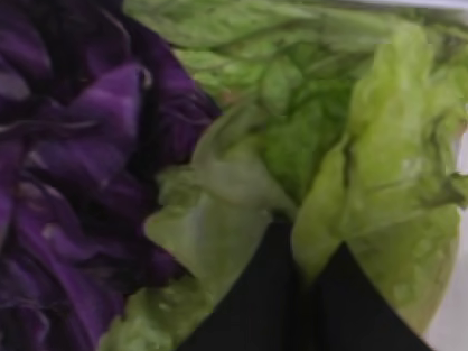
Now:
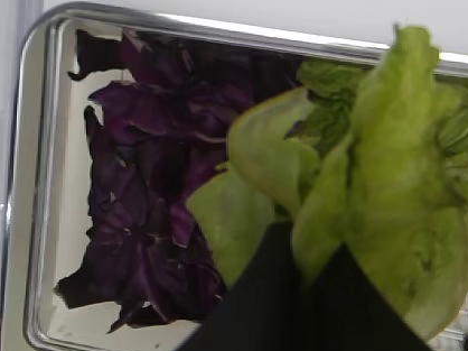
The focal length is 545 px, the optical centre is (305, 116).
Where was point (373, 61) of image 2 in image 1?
out of view
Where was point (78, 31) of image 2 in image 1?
out of view
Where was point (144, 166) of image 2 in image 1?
out of view
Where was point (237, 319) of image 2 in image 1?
on the gripper
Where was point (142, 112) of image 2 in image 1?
out of view
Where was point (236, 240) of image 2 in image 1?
moved
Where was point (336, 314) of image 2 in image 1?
on the gripper
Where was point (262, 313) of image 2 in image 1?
on the gripper
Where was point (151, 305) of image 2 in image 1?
out of view
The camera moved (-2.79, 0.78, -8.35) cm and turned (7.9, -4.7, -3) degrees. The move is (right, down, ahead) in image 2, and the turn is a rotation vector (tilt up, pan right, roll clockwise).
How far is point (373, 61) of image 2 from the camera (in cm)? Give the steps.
Match in image 1: out of view, so can't triangulate
Estimated depth ≈ 21.3 cm
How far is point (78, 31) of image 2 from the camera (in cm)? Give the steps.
Match in image 1: out of view, so can't triangulate
Estimated depth ≈ 21.6 cm
